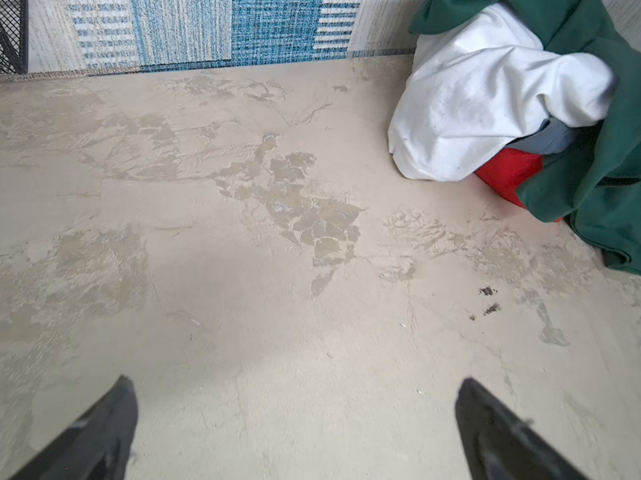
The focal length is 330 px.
Ignoring left-right and up-down, how far ahead of the fingers along the approach axis is the green cloth located at (623, 175) (cm)? Roughly is fine. Just the number.
24
gripper has to go right for the green cloth located at (623, 175)?
yep
